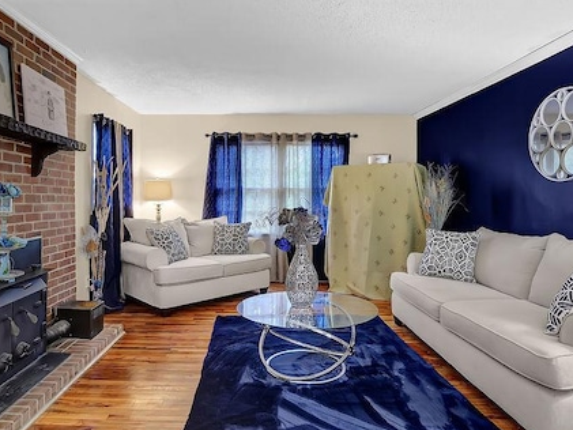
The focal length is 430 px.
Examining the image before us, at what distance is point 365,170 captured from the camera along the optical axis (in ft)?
16.8

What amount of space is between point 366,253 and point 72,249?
3067 millimetres

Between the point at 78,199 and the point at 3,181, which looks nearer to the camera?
the point at 3,181

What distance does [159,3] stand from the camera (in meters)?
2.46

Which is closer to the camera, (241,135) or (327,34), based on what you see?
(327,34)

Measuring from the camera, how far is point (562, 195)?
3337 millimetres

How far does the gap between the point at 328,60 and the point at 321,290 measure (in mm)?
2890

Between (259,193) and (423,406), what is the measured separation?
382 cm

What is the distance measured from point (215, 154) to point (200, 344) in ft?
9.79

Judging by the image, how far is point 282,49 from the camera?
3.27 metres

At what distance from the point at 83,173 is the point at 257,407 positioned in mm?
2704

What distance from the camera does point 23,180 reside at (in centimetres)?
277

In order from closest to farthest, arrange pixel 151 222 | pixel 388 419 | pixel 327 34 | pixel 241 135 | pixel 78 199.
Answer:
pixel 388 419
pixel 327 34
pixel 78 199
pixel 151 222
pixel 241 135

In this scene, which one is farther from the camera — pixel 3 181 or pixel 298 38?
pixel 298 38

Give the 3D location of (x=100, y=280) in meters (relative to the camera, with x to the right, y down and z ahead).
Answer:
(-1.77, 0.62, 3.97)

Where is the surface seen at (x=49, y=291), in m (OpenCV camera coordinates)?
(-1.77, 0.57, 3.11)

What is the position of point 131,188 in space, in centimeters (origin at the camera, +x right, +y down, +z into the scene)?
(-188, -32, 506)

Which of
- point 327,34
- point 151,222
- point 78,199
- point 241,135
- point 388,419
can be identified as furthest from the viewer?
point 241,135

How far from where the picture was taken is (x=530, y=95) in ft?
11.9

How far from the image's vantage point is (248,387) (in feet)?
8.51

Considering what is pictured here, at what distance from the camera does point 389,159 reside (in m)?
5.93

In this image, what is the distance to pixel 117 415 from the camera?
2265 mm

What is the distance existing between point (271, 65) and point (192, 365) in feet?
8.14
